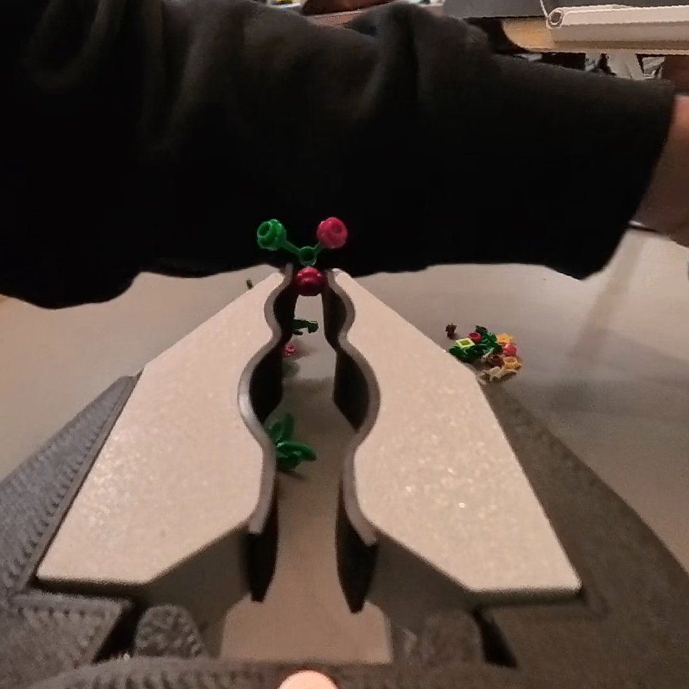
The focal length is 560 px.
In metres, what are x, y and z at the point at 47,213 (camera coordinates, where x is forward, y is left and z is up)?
(0.191, 0.107, 0.047)

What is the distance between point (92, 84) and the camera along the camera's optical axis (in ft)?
0.587

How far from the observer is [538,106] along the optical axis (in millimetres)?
204

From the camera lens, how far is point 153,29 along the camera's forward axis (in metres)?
0.192

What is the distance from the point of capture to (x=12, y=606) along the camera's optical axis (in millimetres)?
61

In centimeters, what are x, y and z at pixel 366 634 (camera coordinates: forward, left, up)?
(18.4, -0.6, -9.2)

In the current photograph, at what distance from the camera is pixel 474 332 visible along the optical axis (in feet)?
1.075

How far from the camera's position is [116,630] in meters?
0.060

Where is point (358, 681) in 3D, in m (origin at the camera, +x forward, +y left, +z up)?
(0.053, -0.001, -0.031)

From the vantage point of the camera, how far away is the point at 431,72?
0.199 m

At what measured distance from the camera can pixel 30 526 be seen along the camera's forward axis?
6.9 cm

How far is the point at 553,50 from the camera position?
1.375 ft
